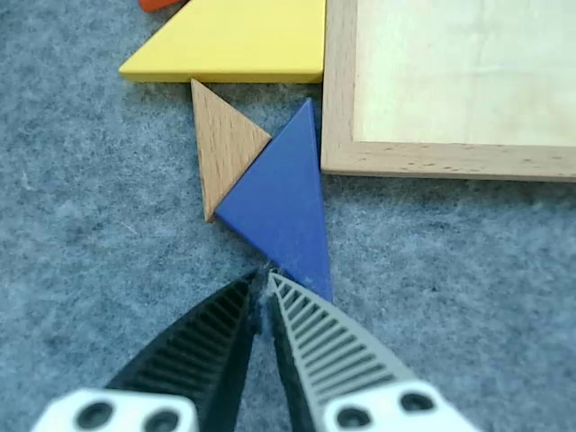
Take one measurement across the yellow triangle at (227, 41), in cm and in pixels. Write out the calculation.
Actual size ≈ 5.8 cm
Opposite edges: (147, 41), (323, 41)
Size in the image = 323 - 147 = 176 px
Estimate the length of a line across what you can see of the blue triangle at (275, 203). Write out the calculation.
Actual size ≈ 3.3 cm
Opposite edges: (216, 210), (321, 199)
Size in the image = √((321 - 216)² + (210 - 199)²) = 106 px
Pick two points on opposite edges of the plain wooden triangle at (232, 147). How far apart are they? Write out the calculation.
Actual size ≈ 2.2 cm
Opposite edges: (198, 151), (265, 144)
Size in the image = √((265 - 198)² + (151 - 144)²) = 67 px
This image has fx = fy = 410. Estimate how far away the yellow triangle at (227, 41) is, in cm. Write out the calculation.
Distance = focal length · actual size / size in the image = 410 · 5.8 / 176 = 13.5 cm
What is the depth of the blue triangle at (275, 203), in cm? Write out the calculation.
Distance = focal length · actual size / size in the image = 410 · 3.3 / 106 = 12.8 cm
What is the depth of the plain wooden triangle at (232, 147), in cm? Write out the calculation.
Distance = focal length · actual size / size in the image = 410 · 2.2 / 67 = 13.5 cm
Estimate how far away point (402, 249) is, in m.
0.13
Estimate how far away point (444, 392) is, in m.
0.13
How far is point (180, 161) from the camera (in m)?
0.14
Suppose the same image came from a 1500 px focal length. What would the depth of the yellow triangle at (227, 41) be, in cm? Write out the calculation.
Distance = focal length · actual size / size in the image = 1500 · 5.8 / 176 = 49.4 cm
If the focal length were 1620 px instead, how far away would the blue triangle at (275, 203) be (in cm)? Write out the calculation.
Distance = focal length · actual size / size in the image = 1620 · 3.3 / 106 = 50.4 cm
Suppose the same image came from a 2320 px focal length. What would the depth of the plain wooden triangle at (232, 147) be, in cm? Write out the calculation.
Distance = focal length · actual size / size in the image = 2320 · 2.2 / 67 = 76.2 cm
